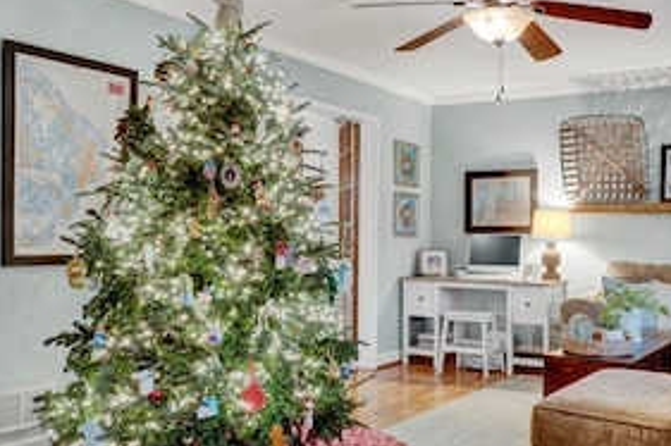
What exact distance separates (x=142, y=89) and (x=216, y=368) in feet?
6.37

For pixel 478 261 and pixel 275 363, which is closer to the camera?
pixel 275 363

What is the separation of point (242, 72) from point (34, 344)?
5.74 ft

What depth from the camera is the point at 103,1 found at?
4.29 m

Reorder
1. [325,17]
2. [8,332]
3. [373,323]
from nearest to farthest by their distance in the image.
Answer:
[8,332], [325,17], [373,323]

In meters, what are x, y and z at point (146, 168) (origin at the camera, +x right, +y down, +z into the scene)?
(-0.77, -0.23, 3.34)

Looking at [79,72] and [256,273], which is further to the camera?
[79,72]

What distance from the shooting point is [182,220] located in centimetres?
331

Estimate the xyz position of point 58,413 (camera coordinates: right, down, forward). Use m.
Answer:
(-1.12, 0.80, 3.29)

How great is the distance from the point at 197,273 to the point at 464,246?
4.01m

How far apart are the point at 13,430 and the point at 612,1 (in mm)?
3822

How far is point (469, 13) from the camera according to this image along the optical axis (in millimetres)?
3269

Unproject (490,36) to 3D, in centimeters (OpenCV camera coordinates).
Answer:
(71, -83, 331)

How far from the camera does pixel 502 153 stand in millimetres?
6715

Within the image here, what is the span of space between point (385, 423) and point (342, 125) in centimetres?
323

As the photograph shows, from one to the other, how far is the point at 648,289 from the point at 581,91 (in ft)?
6.67

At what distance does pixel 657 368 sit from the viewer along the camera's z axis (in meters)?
4.16

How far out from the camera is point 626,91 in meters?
6.02

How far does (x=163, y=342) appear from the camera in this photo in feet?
10.8

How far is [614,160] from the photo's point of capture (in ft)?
19.8

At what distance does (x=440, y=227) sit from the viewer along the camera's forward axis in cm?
709

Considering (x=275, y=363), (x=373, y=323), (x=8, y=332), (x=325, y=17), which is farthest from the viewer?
(x=373, y=323)
